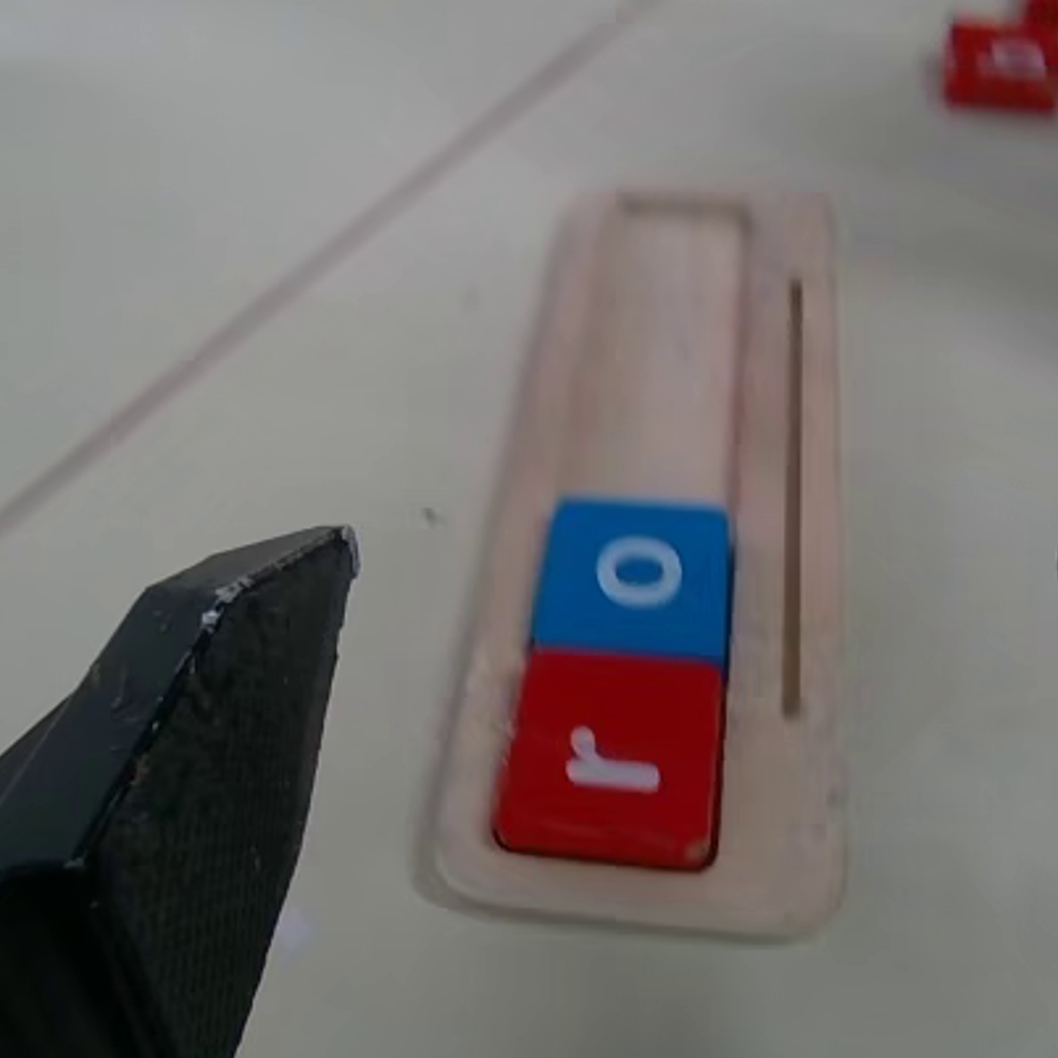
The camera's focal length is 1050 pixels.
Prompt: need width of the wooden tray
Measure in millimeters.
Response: It's about 59 millimeters across.

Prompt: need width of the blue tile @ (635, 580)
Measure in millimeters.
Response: It's about 30 millimeters across.

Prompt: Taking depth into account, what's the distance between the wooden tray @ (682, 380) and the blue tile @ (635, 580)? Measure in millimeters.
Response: The distance is about 54 millimeters.

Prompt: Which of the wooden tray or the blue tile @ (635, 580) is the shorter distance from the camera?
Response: The blue tile.

